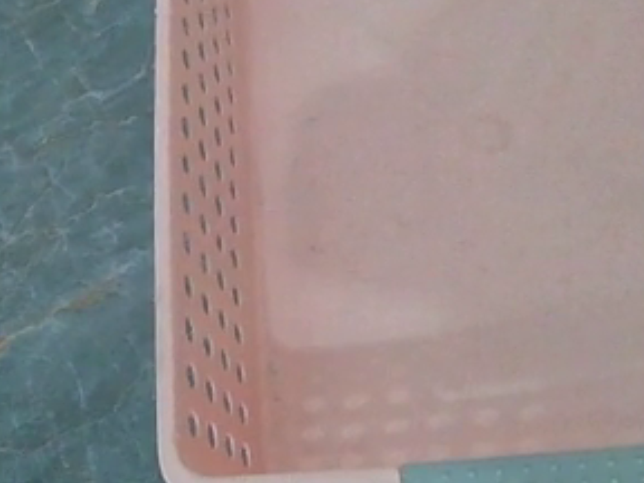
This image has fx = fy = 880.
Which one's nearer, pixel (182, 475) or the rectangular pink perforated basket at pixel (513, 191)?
The nearer one is pixel (182, 475).

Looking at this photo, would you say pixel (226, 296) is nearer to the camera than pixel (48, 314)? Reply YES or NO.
YES

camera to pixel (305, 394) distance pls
Around 322 millimetres.

